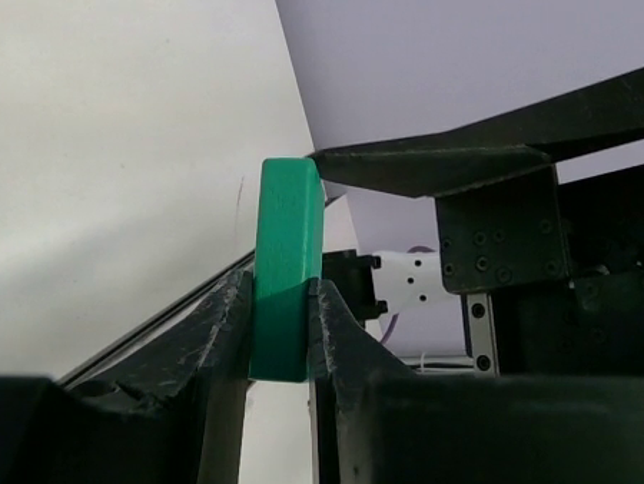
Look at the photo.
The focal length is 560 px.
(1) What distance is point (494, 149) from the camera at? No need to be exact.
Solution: About 177 millimeters.
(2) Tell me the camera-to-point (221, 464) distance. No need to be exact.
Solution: About 87 millimeters.
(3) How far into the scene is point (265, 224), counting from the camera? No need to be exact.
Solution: About 151 millimeters.
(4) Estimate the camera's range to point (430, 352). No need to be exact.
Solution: About 949 millimeters.
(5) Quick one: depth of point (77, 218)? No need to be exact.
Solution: About 448 millimeters.
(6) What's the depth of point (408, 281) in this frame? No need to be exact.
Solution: About 578 millimeters.
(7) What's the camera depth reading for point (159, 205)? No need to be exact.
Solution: About 536 millimeters.
